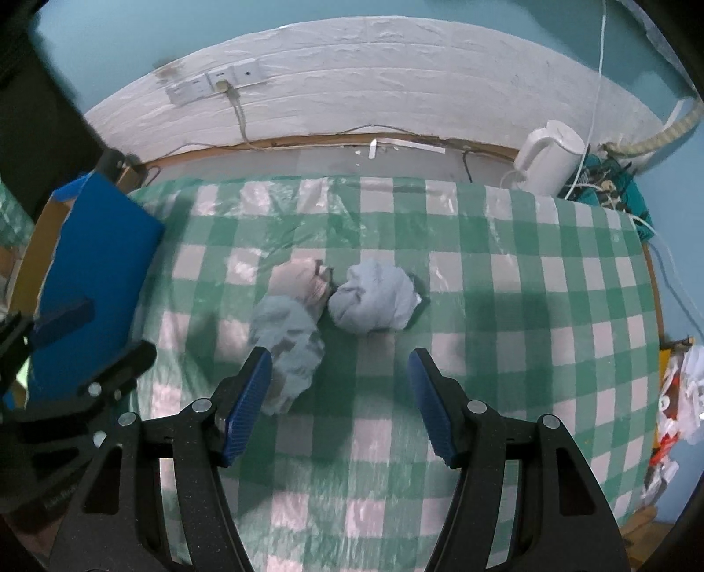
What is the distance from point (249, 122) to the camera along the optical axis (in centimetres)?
72.0

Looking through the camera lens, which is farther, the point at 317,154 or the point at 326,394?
the point at 317,154

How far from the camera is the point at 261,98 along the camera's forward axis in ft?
2.071

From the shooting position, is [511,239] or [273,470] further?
[511,239]

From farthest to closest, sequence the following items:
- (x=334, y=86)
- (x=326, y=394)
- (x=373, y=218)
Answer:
(x=334, y=86), (x=373, y=218), (x=326, y=394)

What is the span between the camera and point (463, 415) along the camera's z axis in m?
0.071

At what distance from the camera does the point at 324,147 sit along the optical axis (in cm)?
77.7

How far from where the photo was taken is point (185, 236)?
0.245 m

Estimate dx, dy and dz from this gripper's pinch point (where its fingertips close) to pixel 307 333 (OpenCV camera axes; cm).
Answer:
(-2.4, -0.3, 5.6)

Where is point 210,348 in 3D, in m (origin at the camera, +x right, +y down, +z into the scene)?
(-0.112, 0.055, 0.213)

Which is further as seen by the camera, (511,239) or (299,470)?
(511,239)

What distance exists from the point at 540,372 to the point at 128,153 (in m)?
1.415

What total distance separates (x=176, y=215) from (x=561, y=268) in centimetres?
40.6

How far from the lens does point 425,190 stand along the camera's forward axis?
23.0 cm

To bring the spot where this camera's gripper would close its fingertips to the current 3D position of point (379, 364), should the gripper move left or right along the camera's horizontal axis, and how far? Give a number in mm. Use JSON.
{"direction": "right", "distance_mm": 30}

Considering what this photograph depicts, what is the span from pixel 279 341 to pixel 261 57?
2.367ft

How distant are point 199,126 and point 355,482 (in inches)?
40.05

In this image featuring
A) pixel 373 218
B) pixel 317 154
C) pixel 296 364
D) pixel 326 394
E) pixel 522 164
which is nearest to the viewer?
pixel 296 364

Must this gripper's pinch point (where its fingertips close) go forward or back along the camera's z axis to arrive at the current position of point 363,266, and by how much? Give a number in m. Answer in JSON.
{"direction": "forward", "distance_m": 0.054}

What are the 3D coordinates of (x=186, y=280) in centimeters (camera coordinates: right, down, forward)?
(-14.7, -0.4, 23.1)

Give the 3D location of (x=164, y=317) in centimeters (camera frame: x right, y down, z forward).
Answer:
(-16.6, 3.1, 21.7)

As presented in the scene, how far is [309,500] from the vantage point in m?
0.165

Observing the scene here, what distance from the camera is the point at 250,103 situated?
64.7cm

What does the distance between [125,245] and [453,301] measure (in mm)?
309

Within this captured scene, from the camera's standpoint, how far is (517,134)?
59.6 centimetres

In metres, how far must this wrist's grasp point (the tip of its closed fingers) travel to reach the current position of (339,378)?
0.083

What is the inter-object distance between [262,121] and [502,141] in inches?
29.46
